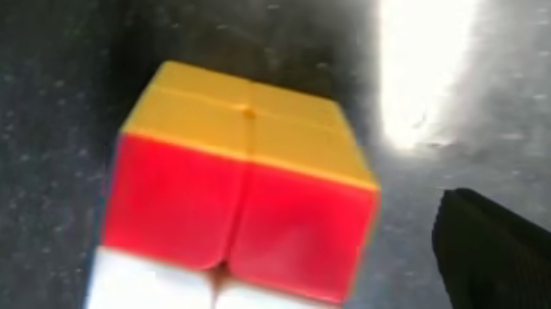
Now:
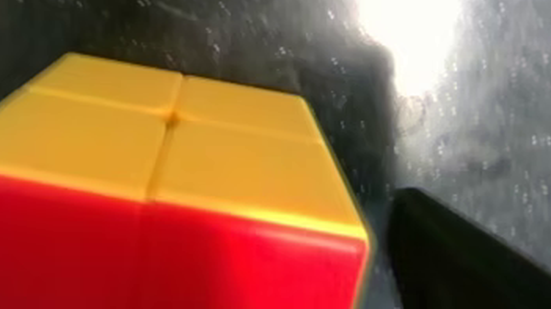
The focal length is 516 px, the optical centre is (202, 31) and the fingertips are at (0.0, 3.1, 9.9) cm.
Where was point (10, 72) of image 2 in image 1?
[119, 75]
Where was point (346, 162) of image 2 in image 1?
[364, 148]
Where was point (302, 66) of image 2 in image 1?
[333, 77]
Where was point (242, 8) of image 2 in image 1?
[292, 34]
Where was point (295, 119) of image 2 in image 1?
[330, 115]
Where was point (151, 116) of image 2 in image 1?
[235, 109]
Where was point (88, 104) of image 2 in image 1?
[194, 100]
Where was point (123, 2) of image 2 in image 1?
[205, 26]
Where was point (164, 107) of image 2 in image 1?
[242, 103]
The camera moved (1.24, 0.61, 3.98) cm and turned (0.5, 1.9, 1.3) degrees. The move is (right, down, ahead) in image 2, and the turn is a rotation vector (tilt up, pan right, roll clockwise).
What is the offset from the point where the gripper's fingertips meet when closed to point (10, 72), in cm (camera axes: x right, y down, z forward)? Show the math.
In image 1: (119, 75)
Lens distortion: small
With the camera's turn undone = (119, 75) rotated by (-0.5, -1.9, -1.3) degrees = (102, 82)
Parallax in x = 102 - 10 = 92 px
Pixels from centre = 102 - 202 = -100 px
Depth = (focal length * move right - pixels from centre * move ahead) / parallax = (516 * 1.24 - (-100) * 3.98) / 92 = (639.84 - (-398)) / 92 = 1037.84 / 92 = 11.3 cm
Right of the camera = (x - centre x) * depth / focal length = (10 - 202) * 11.3 / 516 = -4.2 cm
Down from the camera = (y - centre y) * depth / focal length = (72 - 31) * 11.3 / 516 = 0.9 cm
From the fingertips = (right, down, depth) - fingertips = (-4.2, 0.9, 11.3) - (0.0, 3.1, 9.9) = (-4.2, -2.2, 1.4) cm
Between the fingers? no
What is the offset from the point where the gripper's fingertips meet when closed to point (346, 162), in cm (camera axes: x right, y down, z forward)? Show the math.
In image 1: (364, 148)
Lens distortion: small
With the camera's turn undone = (364, 148) rotated by (-0.5, -1.9, -1.3) degrees = (348, 148)
Parallax in y = 148 - 162 = -14 px
Pixels from centre = 148 - 31 = 117 px
Depth = (focal length * move down - pixels from centre * move ahead) / parallax = (516 * 0.61 - 117 * 3.98) / (-14) = (314.76 - 465.66) / (-14) = -150.9 / (-14) = 10.8 cm
Right of the camera = (x - centre x) * depth / focal length = (346 - 202) * 10.8 / 516 = 3.0 cm
Down from the camera = (y - centre y) * depth / focal length = (162 - 31) * 10.8 / 516 = 2.7 cm
From the fingertips = (right, down, depth) - fingertips = (3.0, 2.7, 10.8) - (0.0, 3.1, 9.9) = (3.0, -0.4, 0.9) cm
Between the fingers? maybe
